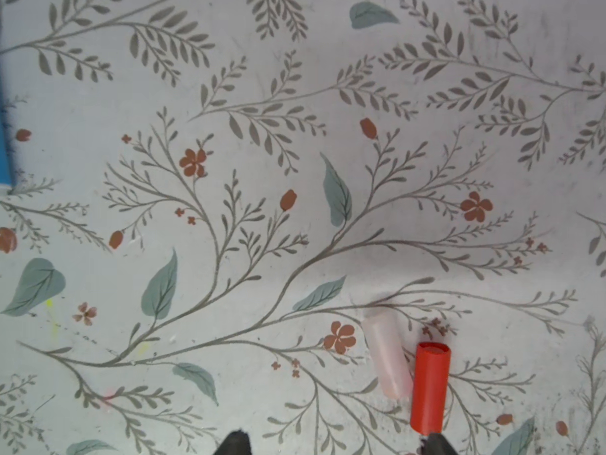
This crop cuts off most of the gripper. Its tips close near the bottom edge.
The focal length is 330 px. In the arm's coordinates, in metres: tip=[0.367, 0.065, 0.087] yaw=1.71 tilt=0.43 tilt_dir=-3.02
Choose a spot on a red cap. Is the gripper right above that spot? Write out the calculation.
Red cap: at (429, 387)
Going straight down, the gripper lands at: (331, 363)
Offset right in the image ≈ 0.046 m
Offset up in the image ≈ -0.005 m
Image right, in the arm's axes = (cos(yaw), sin(yaw)) = (cos(1.71), sin(1.71)) = (-0.139, 0.990)
Image up, in the arm's axes = (-sin(yaw), cos(yaw)) = (-0.990, -0.139)
Move = offset right × image right + offset up × image up = 0.046 × (-0.139, 0.990) + (-0.005) × (-0.990, -0.139) = (-0.001, 0.046) m
Goal = tip + move = (0.367, 0.065) + (-0.001, 0.046) = (0.366, 0.111) m
Length of the move = √((-0.001)² + 0.046²) = 0.046 m
Lined up (within 0.02 m)? 0.046 ≥ 0.02, so no
